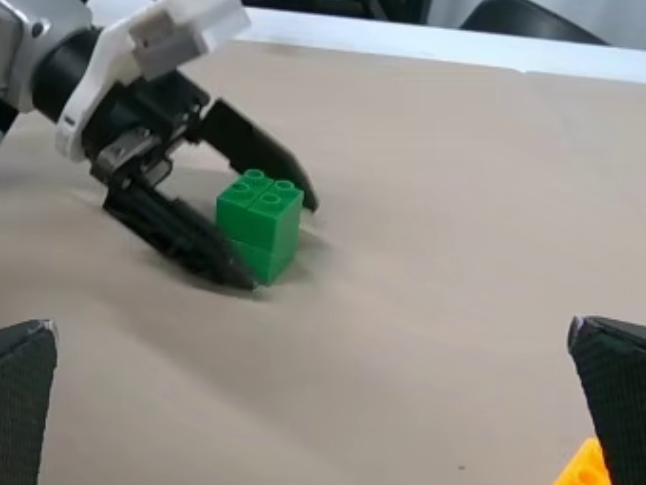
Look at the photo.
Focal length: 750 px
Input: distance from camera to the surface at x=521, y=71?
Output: 28.3 in
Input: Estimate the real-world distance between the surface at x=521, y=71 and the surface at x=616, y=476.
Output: 26.3 in
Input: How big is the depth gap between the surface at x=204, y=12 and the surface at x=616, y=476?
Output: 7.8 in
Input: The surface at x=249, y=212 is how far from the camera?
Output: 13.2 in
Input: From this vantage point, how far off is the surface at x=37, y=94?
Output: 13.0 in
